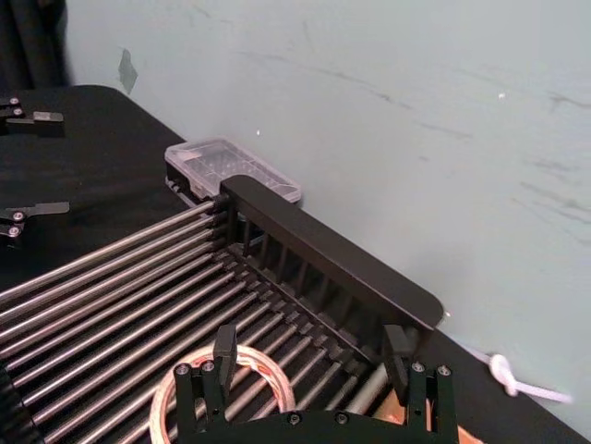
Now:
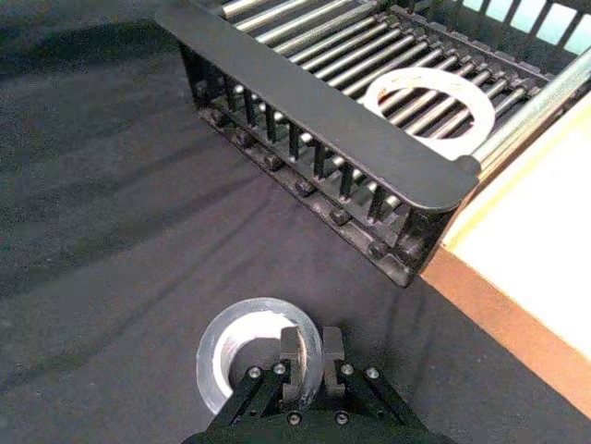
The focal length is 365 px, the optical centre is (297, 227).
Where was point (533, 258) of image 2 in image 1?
out of view
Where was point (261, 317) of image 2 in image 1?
out of view
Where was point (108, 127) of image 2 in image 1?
out of view
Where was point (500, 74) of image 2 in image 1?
[322, 340]
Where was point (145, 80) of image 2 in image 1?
out of view
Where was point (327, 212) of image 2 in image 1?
out of view
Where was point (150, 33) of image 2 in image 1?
out of view
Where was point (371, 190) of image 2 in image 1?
out of view
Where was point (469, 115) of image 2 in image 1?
[278, 405]
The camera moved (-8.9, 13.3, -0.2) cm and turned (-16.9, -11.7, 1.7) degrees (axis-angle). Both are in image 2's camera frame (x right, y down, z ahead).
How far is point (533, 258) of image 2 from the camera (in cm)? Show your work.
In image 1: out of view, so can't triangulate
Depth ≈ 22.1 cm
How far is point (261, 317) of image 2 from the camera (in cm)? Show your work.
In image 1: out of view, so can't triangulate
Depth ≈ 18.8 cm
